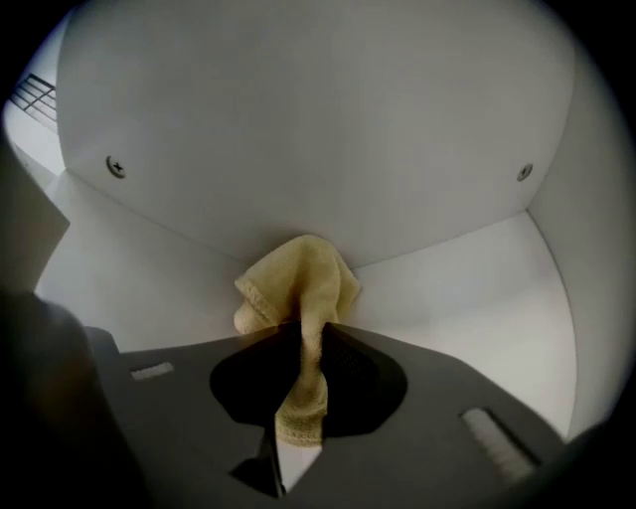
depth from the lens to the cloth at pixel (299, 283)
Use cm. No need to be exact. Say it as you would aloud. ten centimetres
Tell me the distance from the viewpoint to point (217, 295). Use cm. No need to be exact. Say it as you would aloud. ten centimetres
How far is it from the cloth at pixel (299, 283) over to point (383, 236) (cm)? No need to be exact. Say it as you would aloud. seven centimetres
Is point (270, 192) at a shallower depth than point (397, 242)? yes
